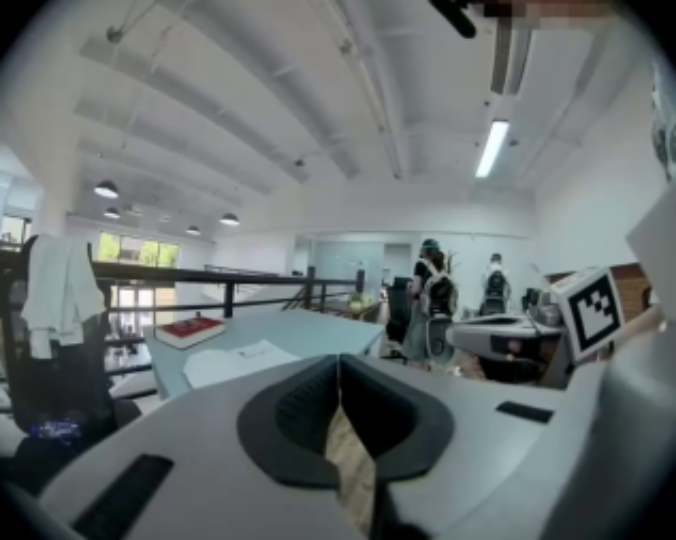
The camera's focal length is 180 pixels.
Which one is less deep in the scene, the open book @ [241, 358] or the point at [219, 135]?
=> the open book @ [241, 358]
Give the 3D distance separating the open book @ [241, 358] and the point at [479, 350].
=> 0.65 m
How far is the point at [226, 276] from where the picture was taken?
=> 1.14 m
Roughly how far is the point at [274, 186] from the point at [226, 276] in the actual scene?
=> 4.94 m
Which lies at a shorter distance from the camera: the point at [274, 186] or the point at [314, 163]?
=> the point at [314, 163]
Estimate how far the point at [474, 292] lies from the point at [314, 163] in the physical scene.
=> 4.62 m
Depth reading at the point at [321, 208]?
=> 4.66 m
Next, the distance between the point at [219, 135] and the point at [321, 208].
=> 2.98 m
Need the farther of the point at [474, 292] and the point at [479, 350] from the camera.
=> the point at [474, 292]
